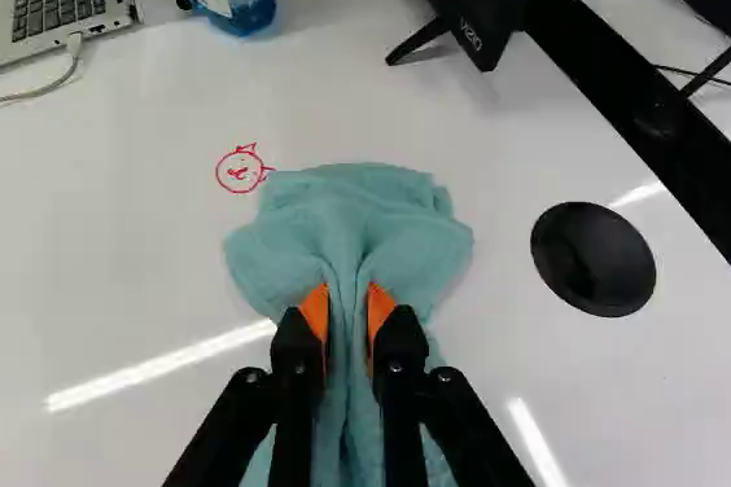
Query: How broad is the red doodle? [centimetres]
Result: 4.1cm
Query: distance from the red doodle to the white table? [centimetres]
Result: 12.8cm
